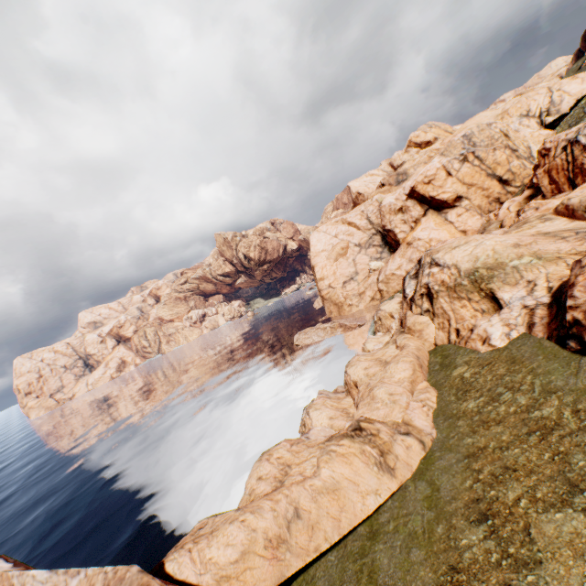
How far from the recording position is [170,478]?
27516 millimetres

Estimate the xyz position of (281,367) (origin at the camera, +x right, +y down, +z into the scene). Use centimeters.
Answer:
(-175, 1143, 4488)

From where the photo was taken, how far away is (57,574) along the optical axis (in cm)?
1123

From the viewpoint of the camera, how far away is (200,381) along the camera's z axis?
5881cm

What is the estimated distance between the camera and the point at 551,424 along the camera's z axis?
1198 cm

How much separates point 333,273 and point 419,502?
56.7m

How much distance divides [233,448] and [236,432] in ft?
9.11

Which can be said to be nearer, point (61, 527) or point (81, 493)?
point (61, 527)

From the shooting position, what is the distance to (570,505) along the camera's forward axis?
30.1ft

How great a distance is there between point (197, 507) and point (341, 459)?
14.6 metres

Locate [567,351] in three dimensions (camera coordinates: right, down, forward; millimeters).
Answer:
(13491, 2860, 14414)

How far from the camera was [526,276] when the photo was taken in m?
18.9

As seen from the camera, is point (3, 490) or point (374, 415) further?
point (3, 490)

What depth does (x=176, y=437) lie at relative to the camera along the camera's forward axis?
120 feet

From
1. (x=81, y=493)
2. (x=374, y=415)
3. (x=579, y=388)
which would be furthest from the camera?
(x=81, y=493)

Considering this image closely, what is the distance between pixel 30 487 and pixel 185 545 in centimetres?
4833

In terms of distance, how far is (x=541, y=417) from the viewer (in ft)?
41.1

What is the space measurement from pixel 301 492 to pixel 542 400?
11453 millimetres

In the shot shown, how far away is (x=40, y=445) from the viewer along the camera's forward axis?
66.2m

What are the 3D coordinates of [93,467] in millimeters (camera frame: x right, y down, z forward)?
(-26359, 23087, 38781)

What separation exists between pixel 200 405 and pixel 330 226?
49.2 meters

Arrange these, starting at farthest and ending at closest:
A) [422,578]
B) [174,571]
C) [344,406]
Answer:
[344,406] → [174,571] → [422,578]

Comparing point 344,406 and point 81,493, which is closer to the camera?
point 344,406
